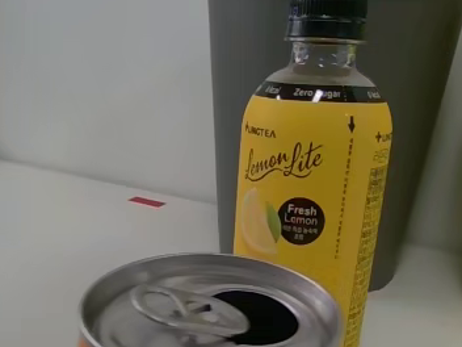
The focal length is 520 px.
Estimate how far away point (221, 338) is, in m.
0.097
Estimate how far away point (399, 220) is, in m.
0.403
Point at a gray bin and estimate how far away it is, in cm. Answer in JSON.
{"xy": [412, 36], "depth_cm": 32.5}
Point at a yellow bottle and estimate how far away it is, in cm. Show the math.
Location: (314, 153)
Edge pixels: (239, 160), (385, 182)
Size in the image = sqrt((385 - 239)^2 + (182 - 160)^2) = 148 px
Real size: about 6.1 cm
Depth = focal length * real size / size in the image = 520 * 6.1 / 148 = 21.4 cm
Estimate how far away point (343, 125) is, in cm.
19.4
